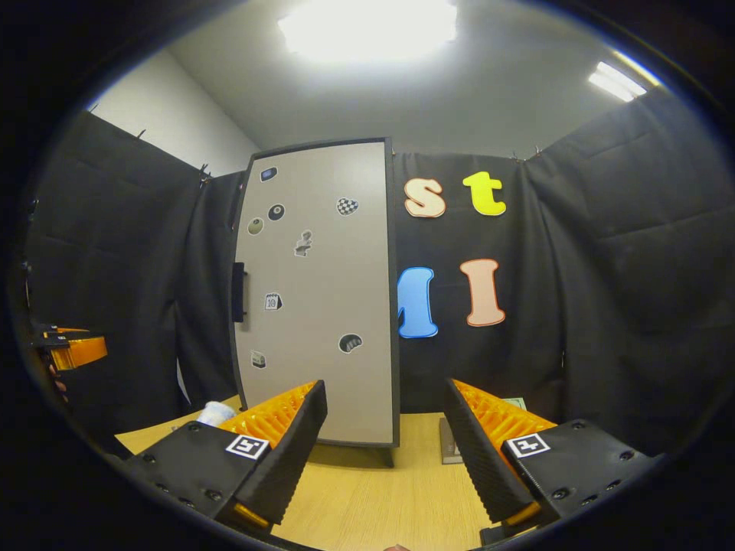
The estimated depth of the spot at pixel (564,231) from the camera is 26 inches.
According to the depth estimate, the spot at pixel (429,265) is 35 inches from the camera.
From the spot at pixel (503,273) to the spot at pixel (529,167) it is 23 inches.
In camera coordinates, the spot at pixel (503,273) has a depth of 32 inches.
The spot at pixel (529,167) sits 32 inches from the camera.
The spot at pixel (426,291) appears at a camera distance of 35 inches.
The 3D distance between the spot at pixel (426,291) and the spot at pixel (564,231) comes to 23 inches.
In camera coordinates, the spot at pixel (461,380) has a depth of 30 inches.
